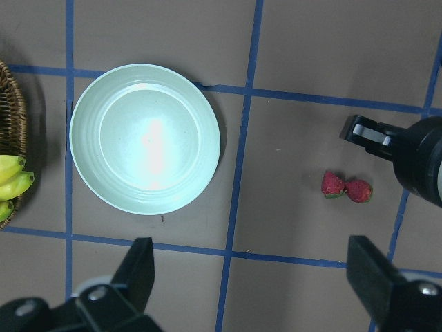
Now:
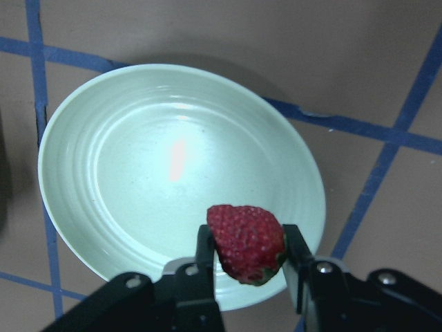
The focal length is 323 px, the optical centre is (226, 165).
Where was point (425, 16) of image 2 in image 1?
[243, 36]
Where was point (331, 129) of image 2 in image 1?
[217, 92]
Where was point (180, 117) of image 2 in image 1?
[143, 95]
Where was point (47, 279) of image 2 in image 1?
[63, 228]
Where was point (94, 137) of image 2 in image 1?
[99, 111]
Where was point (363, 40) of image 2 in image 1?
[221, 49]
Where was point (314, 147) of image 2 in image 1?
[212, 103]
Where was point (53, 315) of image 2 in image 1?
[64, 262]
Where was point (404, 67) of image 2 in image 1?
[241, 58]
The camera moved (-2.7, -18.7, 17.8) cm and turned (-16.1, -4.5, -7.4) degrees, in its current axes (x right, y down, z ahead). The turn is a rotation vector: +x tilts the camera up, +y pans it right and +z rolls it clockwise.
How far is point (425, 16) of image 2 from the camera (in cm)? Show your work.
In image 1: (243, 36)
Lens distortion: small
Without the rotation = (243, 36) rotated by (16.1, 4.5, 7.4) degrees = (300, -82)
Disparity in x = 300 - 425 = -125 px
Pixels from centre = 300 - 226 = 74 px
Depth = (focal length * move right - pixels from centre * move ahead) / disparity = (323 * (-2.7) - 74 * 17.8) / (-125) = (-872.1 - 1317.2) / (-125) = -2189.3 / (-125) = 17.5 cm
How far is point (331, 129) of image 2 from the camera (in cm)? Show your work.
In image 1: (217, 92)
Lens distortion: small
Without the rotation = (217, 92) rotated by (16.1, 4.5, 7.4) degrees = (260, -12)
Disparity in y = -12 - 129 = -141 px
Pixels from centre = -12 - 165 = -177 px
Depth = (focal length * move down - pixels from centre * move ahead) / disparity = (323 * (-18.7) - (-177) * 17.8) / (-141) = (-6040.1 - (-3150.6)) / (-141) = -2889.5 / (-141) = 20.5 cm
